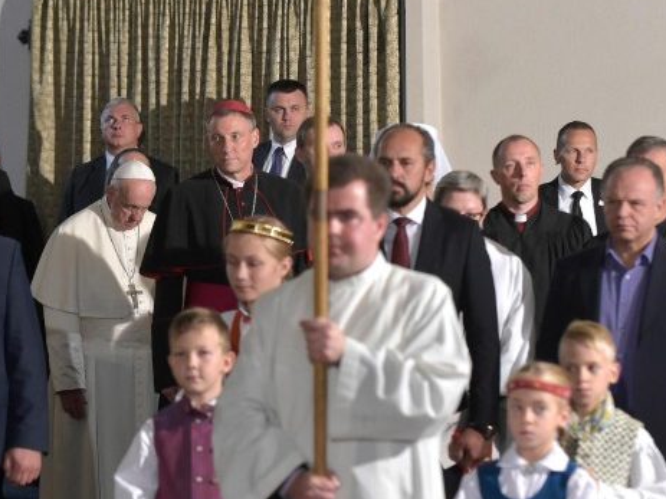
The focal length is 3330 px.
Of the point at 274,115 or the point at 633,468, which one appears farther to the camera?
the point at 274,115

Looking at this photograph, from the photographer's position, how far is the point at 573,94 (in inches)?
746

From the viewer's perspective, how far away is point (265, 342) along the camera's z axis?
7.81m

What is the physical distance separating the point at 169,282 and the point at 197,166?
7.74 m

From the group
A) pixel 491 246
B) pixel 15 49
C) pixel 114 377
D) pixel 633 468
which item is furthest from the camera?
pixel 15 49

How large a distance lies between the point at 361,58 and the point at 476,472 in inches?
412

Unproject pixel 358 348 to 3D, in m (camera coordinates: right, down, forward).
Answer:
(0.06, 0.22, 7.35)

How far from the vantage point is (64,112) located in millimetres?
20414

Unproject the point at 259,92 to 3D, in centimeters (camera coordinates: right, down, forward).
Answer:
(-43, -93, 1972)

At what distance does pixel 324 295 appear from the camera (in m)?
7.33

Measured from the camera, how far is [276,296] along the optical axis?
789 centimetres

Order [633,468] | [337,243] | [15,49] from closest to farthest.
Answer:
[337,243], [633,468], [15,49]

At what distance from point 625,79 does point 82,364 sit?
571cm

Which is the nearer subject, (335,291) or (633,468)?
(335,291)

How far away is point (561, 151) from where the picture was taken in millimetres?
15885

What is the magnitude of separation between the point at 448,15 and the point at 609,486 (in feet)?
34.5

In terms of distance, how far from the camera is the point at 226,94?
65.0 ft

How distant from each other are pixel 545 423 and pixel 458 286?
1743mm

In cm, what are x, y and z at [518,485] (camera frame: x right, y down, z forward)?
(49, 62, 881)

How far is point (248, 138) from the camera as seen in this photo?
12.9 m

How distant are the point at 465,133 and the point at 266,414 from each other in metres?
11.9

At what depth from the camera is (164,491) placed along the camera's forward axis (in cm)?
951

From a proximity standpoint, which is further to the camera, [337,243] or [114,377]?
[114,377]
